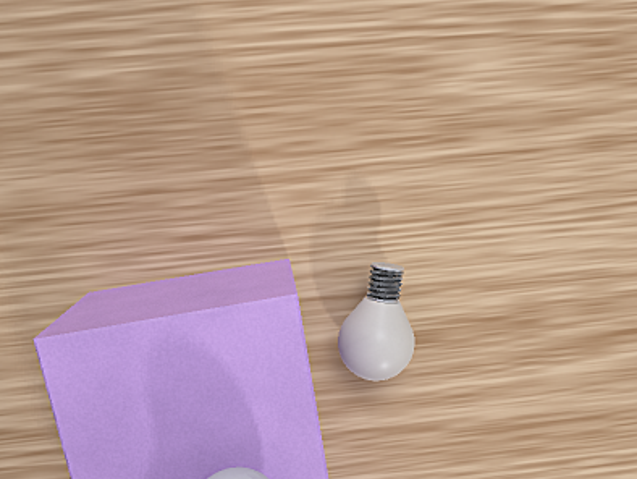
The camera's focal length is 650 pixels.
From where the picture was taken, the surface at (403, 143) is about 23.3 centimeters away.
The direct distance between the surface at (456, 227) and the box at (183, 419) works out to 11.9 centimeters.
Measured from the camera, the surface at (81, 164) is 22.5 centimeters away.
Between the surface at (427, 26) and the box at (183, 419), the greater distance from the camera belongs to the surface at (427, 26).
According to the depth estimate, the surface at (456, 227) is 23.9 centimeters from the camera.
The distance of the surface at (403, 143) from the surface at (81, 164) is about 11.1 centimeters.
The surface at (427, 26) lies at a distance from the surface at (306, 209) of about 7.4 centimeters.
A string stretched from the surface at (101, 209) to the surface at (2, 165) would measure 3.5 centimeters.
